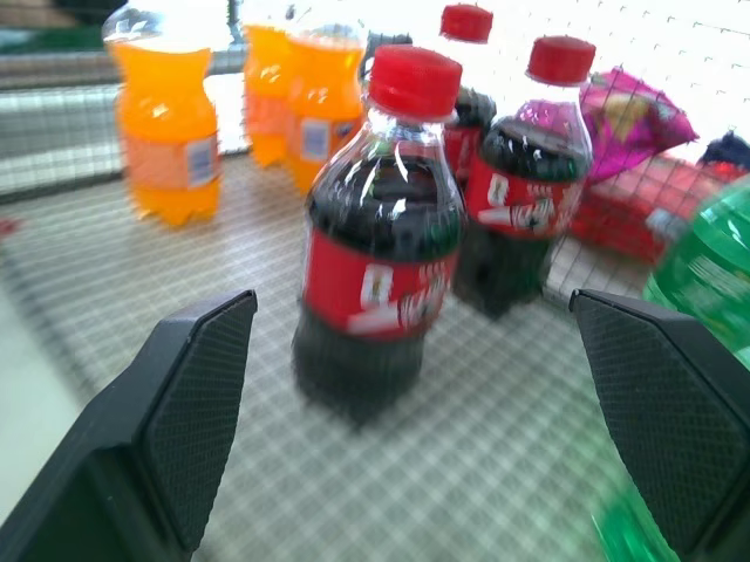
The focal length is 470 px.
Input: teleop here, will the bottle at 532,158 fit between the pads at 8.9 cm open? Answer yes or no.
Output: Yes
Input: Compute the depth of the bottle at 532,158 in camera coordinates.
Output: 23.6 cm
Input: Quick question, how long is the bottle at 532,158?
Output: 15.9 cm
